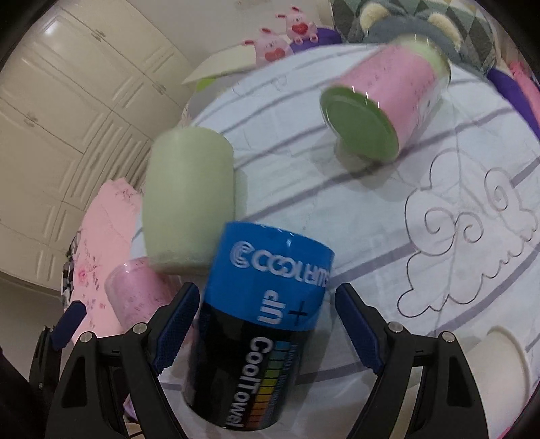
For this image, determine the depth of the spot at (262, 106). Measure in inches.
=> 8.3 in.
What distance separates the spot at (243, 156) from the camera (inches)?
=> 7.6 in.
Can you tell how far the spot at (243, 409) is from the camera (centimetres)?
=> 7.2 cm.
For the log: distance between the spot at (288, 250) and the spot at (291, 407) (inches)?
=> 4.5 in.
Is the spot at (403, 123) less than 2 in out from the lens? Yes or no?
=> No.
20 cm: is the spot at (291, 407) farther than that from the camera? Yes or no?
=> No.
